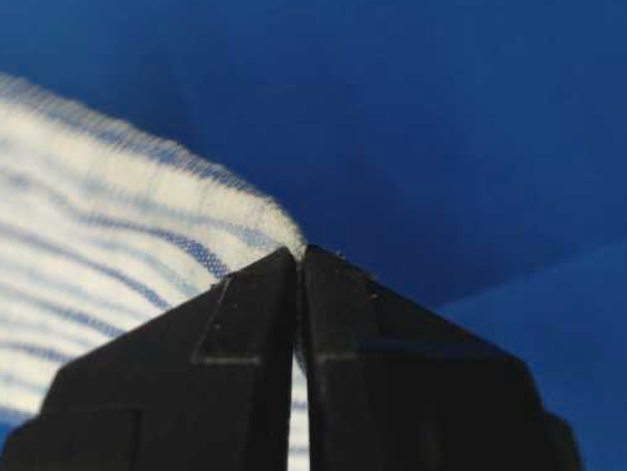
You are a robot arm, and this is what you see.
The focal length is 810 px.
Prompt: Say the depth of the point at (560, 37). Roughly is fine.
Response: 32 cm.

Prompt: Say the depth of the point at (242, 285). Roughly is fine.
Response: 12 cm.

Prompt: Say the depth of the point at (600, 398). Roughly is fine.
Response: 28 cm.

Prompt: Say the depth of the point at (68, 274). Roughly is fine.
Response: 28 cm.

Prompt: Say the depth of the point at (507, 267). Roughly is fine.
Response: 29 cm.

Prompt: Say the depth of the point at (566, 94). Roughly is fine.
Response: 31 cm.

